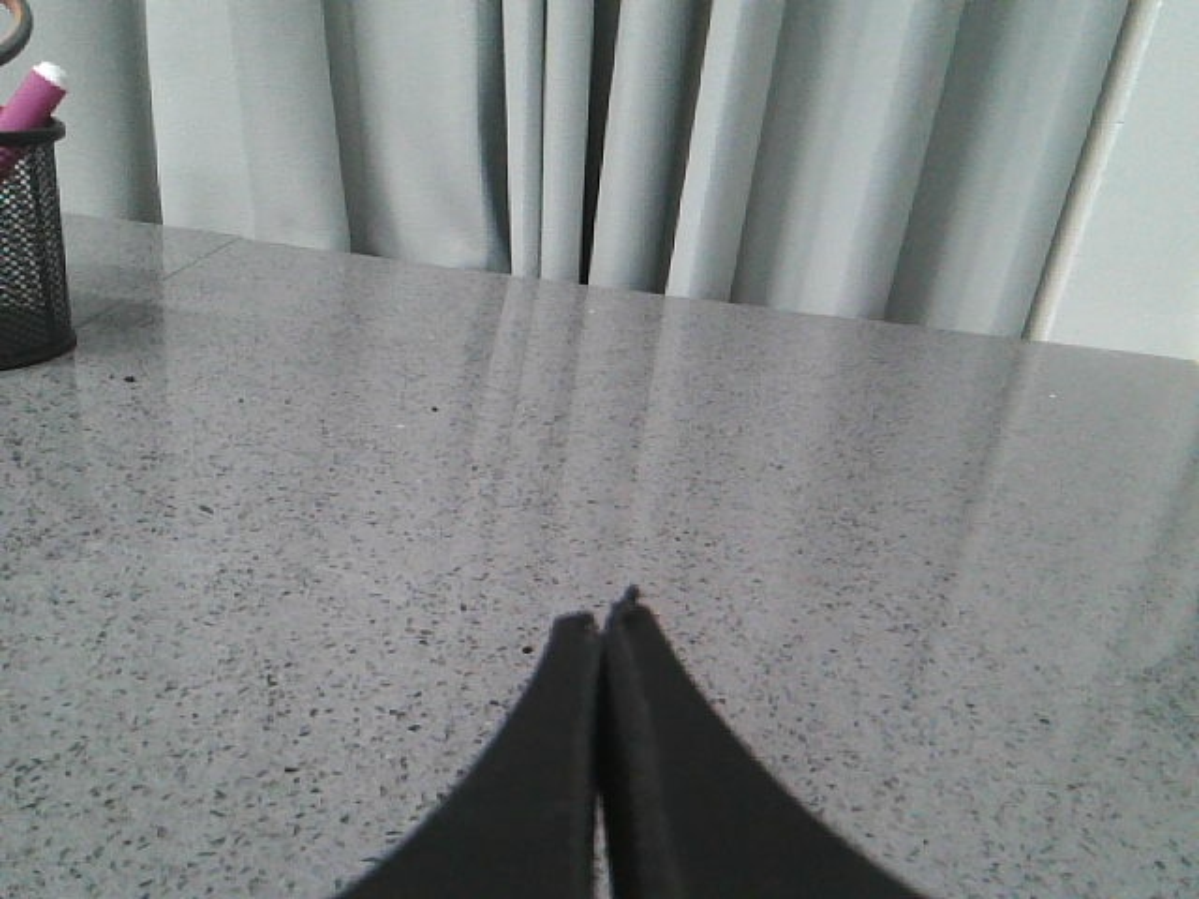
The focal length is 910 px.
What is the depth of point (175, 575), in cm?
27.2
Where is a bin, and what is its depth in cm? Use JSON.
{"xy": [32, 244], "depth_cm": 39.3}
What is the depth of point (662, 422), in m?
0.43
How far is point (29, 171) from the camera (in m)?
0.38
